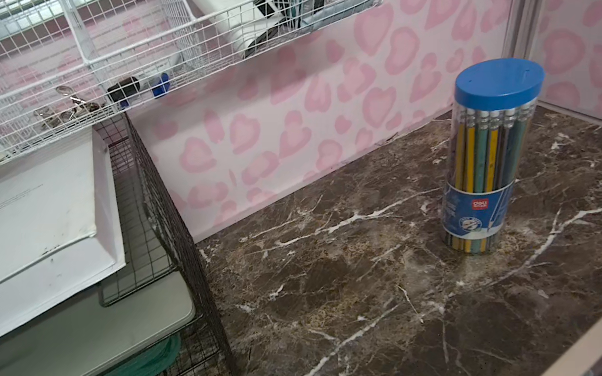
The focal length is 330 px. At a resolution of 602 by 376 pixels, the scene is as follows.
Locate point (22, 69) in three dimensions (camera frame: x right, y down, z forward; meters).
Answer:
(-0.342, -0.137, 0.375)

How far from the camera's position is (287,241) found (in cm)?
53.2

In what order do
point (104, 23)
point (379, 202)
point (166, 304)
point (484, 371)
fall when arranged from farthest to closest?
point (379, 202), point (104, 23), point (484, 371), point (166, 304)

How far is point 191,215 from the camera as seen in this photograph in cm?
58.2

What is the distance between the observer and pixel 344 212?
55.8cm

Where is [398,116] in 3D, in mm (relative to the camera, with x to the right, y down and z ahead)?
(184, -126, 710)

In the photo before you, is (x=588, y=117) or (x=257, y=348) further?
(x=588, y=117)

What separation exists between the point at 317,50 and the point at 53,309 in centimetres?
50.0

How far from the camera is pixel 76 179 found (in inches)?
11.19

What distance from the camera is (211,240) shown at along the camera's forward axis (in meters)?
0.57

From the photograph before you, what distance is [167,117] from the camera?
495 mm

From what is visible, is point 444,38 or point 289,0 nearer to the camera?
point 289,0

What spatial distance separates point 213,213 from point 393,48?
41.8 cm

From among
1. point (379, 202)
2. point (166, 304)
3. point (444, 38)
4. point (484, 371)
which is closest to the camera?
point (166, 304)

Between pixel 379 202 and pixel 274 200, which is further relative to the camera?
pixel 274 200

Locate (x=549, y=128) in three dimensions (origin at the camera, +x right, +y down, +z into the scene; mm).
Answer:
(391, -84, 618)

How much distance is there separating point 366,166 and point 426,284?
0.834 feet

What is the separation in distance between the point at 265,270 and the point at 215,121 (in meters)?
0.24

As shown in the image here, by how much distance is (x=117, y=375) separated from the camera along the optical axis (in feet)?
0.92

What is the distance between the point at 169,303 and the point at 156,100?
12.36 inches

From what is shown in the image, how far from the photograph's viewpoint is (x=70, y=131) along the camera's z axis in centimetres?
31.4

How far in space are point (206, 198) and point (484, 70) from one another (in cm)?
42.5

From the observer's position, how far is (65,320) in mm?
275
